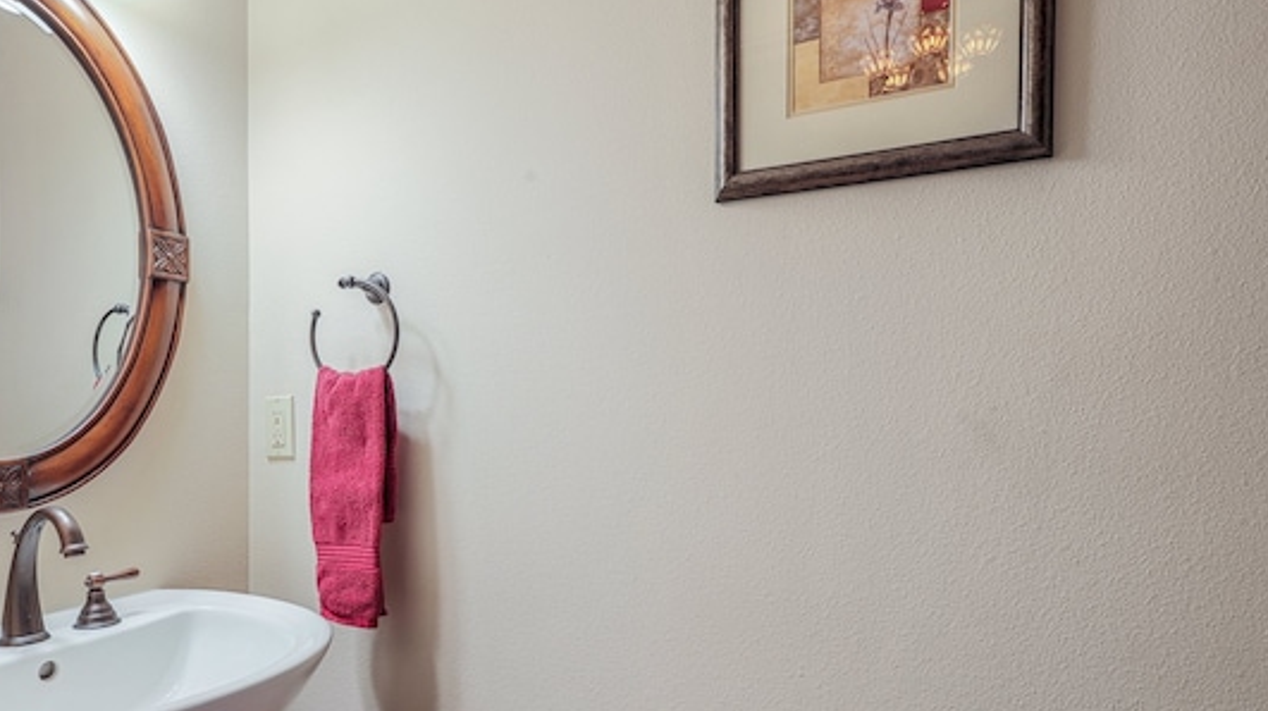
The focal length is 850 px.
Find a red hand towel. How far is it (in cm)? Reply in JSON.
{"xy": [352, 490], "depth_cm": 116.4}
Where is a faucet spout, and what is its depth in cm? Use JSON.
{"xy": [27, 580], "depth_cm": 101.9}
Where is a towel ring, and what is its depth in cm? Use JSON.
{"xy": [378, 299], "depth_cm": 121.0}
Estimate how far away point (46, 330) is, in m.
1.12
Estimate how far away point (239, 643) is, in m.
1.12
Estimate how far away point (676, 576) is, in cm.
101.6
